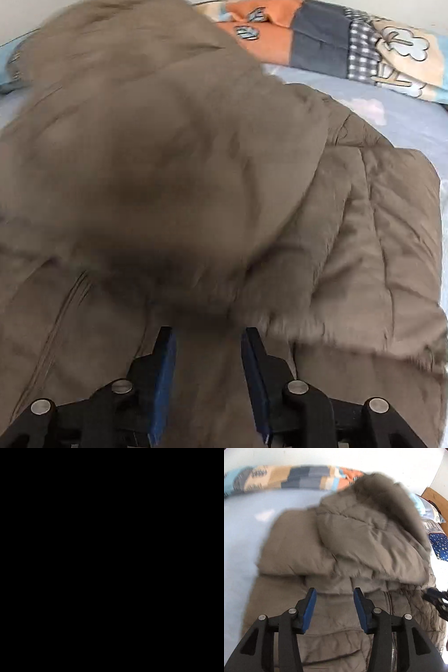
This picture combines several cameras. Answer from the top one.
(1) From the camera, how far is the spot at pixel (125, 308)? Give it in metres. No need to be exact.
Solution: 0.15 metres
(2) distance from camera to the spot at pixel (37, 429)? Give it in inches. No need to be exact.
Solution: 2 inches
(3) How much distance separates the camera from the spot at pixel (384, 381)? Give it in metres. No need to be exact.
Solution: 0.11 metres
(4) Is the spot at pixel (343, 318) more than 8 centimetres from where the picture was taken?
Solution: yes
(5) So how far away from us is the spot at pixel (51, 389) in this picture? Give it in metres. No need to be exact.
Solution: 0.11 metres
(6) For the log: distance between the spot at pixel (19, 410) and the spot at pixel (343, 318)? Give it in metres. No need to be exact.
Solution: 0.20 metres
